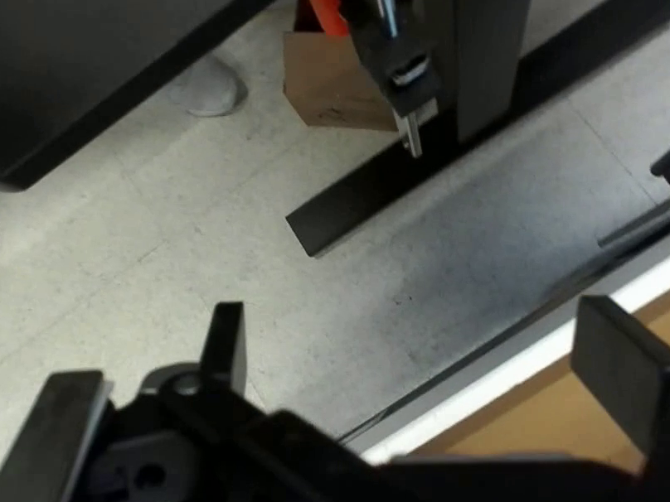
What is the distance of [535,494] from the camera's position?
3.50 inches

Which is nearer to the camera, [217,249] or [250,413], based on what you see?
[250,413]

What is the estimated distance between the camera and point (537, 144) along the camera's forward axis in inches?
32.64

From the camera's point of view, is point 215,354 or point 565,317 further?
point 565,317

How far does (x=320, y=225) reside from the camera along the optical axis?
873 mm

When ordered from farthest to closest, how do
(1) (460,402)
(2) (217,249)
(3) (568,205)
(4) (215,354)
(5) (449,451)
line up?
(2) (217,249) → (3) (568,205) → (5) (449,451) → (1) (460,402) → (4) (215,354)

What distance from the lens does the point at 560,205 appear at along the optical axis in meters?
0.814

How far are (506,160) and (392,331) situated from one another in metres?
0.281

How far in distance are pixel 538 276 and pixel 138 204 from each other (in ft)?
2.009

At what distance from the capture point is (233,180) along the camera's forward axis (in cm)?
93.1

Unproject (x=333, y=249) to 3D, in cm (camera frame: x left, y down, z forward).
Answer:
(0.2, -0.2, 87.8)

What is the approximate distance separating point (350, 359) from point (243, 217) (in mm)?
268

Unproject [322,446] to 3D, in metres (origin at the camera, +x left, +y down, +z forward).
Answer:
(0.002, 0.029, 0.089)

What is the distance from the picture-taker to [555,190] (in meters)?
0.817

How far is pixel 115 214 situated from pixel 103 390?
92.6 cm

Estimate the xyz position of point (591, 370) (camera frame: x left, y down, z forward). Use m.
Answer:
(-0.064, 0.030, 0.155)

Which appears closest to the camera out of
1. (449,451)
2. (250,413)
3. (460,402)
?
(250,413)

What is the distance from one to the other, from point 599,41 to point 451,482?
0.850 metres

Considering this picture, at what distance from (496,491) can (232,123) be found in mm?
906

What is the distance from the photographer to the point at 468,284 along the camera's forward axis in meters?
0.829

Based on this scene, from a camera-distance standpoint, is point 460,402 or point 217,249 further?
point 217,249

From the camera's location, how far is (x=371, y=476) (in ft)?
0.271

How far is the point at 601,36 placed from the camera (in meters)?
0.811
